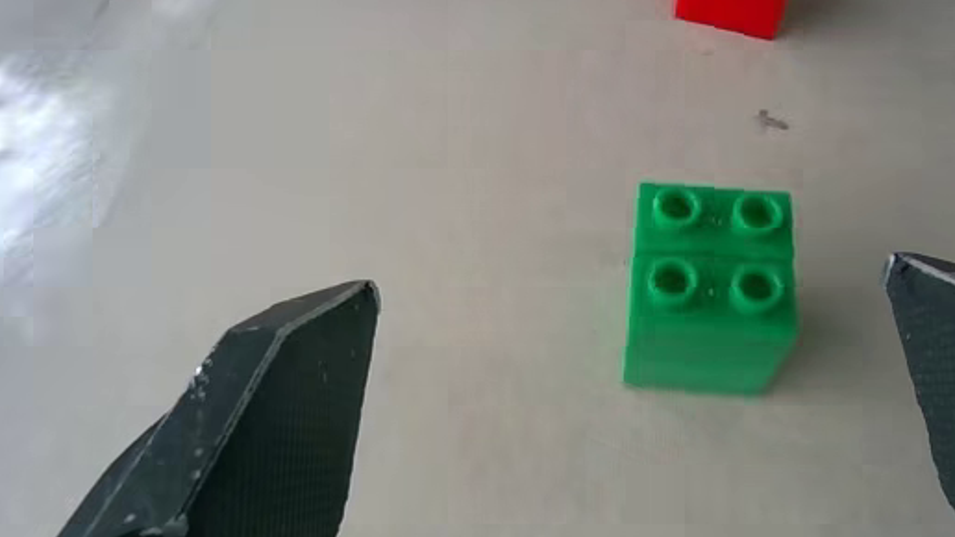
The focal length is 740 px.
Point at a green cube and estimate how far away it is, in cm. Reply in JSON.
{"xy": [711, 289], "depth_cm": 13.9}
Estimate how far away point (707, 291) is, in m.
0.139
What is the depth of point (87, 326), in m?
0.179
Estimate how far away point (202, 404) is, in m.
0.065
